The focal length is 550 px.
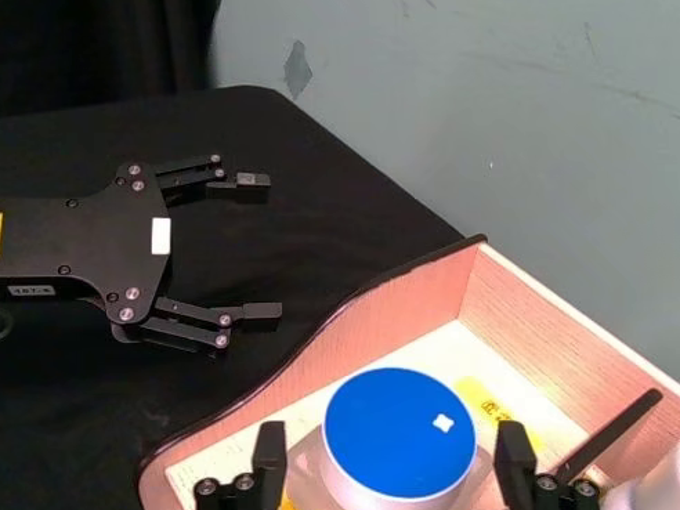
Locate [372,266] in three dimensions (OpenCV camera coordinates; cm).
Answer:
(2.9, 1.0, 48.1)

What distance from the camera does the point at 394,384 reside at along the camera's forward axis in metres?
0.161

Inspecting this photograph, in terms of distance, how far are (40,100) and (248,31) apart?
0.328 metres

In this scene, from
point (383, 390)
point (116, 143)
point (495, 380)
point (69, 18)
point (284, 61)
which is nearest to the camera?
point (383, 390)

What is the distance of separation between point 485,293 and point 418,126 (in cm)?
30.7

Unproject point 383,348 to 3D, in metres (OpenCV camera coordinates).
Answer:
(0.023, 0.049, 0.279)

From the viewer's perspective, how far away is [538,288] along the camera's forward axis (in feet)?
0.840

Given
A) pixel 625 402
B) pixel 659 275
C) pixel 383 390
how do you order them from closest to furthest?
pixel 383 390
pixel 625 402
pixel 659 275

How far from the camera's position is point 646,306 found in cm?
39.2

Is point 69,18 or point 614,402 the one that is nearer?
point 614,402

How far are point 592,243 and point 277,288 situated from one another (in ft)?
0.830

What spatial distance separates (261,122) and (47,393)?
16.90 inches

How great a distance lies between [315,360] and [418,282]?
0.062 metres

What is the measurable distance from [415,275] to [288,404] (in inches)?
3.35

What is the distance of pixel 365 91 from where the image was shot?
60.6 centimetres

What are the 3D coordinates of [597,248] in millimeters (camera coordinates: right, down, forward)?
(201, -5, 414)

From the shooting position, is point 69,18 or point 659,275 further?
point 69,18

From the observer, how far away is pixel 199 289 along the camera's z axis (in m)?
0.440

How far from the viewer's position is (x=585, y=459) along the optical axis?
0.188 m

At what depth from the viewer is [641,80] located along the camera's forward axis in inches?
13.69

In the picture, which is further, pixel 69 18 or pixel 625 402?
pixel 69 18

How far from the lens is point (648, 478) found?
13.2cm

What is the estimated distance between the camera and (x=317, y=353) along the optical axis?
0.247m
